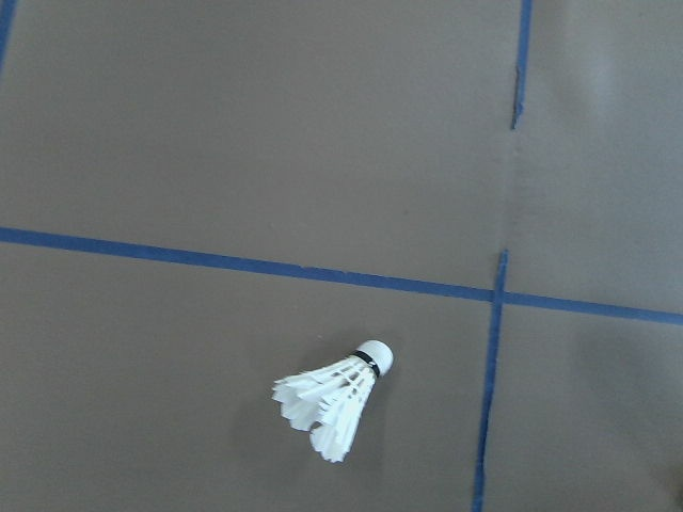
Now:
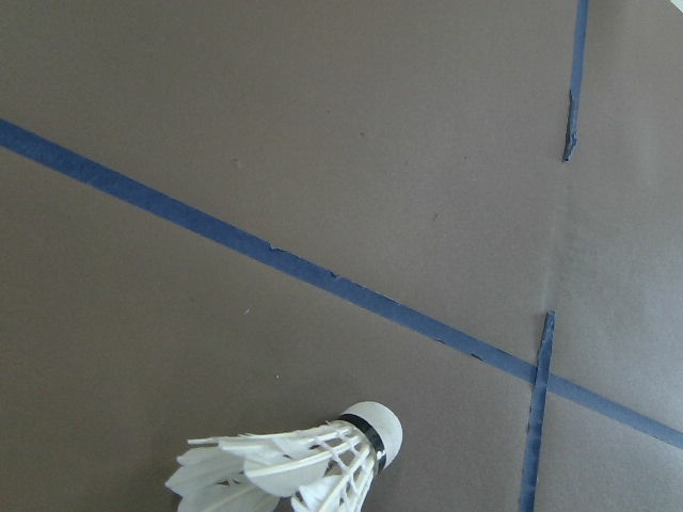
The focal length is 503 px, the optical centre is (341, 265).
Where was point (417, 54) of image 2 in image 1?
[376, 91]
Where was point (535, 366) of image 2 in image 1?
[492, 290]
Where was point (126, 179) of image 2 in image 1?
[215, 253]
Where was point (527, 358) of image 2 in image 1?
[486, 287]
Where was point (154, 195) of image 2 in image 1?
[231, 257]
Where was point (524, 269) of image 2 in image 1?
[480, 226]
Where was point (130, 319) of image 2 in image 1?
[238, 326]
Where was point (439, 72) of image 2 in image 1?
[395, 97]
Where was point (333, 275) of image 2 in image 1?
[342, 271]
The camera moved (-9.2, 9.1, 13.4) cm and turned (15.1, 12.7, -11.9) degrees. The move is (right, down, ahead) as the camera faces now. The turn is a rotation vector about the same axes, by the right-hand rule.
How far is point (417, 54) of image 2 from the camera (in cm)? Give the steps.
Same point in image 1: (376, 91)
Lens distortion: small
Corrected for the turn = (376, 91) rotated by (-15.1, -12.7, 11.9) degrees = (285, 228)
Parallax in y = 228 - 54 = 174 px
Pixels from centre = 228 - 265 = -37 px
Depth = (focal length * move down - pixels from centre * move ahead) / parallax = (503 * 9.1 - (-37) * 13.4) / 174 = (4577.3 - (-495.8)) / 174 = 5073.1 / 174 = 29.2 cm
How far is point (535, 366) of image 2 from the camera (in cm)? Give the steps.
Same point in image 1: (492, 290)
Lens distortion: small
Corrected for the turn = (492, 290) rotated by (-15.1, -12.7, 11.9) degrees = (359, 444)
Parallax in x = 359 - 535 = -176 px
Pixels from centre = 359 - 341 = 18 px
Depth = (focal length * move right - pixels from centre * move ahead) / parallax = (503 * (-9.2) - 18 * 13.4) / (-176) = (-4627.6 - 241.2) / (-176) = -4868.8 / (-176) = 27.7 cm
